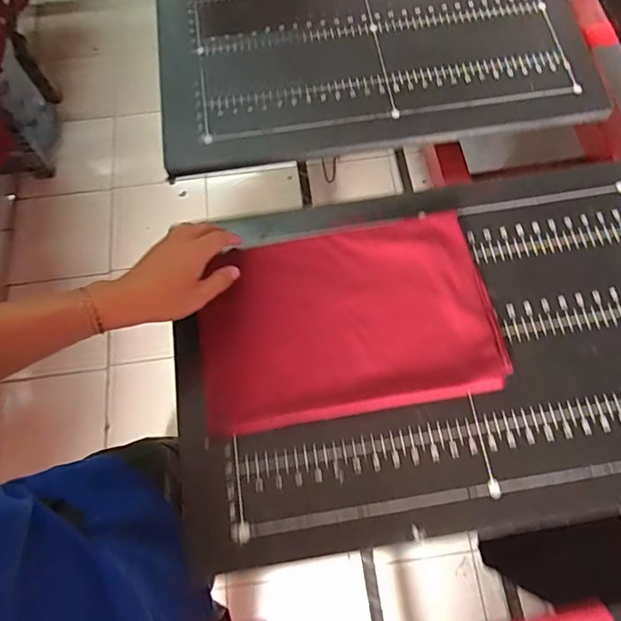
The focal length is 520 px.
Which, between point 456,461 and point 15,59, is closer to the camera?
point 456,461

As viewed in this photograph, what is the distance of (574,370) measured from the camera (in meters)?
0.55

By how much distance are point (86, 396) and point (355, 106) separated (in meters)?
1.25

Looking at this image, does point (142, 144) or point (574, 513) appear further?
point (142, 144)

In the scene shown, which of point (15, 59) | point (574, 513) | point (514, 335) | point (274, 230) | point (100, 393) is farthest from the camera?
point (15, 59)

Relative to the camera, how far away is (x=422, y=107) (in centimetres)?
71.2

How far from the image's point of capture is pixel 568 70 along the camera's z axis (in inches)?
28.55

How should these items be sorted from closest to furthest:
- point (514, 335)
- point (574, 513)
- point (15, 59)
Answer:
point (574, 513) → point (514, 335) → point (15, 59)

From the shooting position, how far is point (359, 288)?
23.31 inches

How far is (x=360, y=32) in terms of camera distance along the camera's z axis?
0.77 meters

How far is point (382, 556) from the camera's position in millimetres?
1309

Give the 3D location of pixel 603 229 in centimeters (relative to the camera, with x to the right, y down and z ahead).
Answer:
(35.4, -9.7, 61.4)

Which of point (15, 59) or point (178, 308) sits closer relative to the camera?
point (178, 308)

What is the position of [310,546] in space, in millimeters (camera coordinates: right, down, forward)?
(0, 230, 500)

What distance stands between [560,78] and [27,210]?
1.82 m

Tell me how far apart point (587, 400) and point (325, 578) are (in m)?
0.95

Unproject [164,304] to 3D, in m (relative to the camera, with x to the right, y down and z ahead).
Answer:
(-0.142, -0.004, 0.519)

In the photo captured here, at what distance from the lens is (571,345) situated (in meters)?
0.56

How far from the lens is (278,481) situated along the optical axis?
52.3 cm

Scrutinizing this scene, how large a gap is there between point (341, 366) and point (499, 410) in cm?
17.3

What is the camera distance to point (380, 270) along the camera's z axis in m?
0.60

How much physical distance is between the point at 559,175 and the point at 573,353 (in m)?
0.24

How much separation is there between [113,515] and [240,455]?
13.2cm
